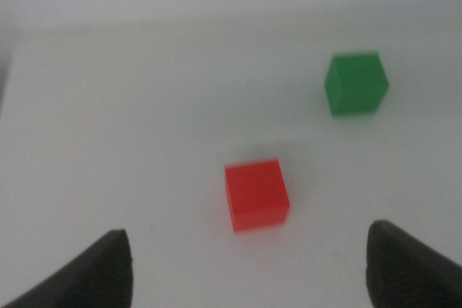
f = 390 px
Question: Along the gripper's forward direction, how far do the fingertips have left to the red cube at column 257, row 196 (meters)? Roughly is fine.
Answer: 0.20 meters.

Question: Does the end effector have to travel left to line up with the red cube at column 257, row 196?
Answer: No.

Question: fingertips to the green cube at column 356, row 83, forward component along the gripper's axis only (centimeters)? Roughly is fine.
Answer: 30 centimeters.

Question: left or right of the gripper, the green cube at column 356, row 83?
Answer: Right.

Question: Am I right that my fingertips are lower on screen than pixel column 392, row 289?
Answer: No.

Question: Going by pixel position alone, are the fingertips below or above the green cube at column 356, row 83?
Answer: Below.

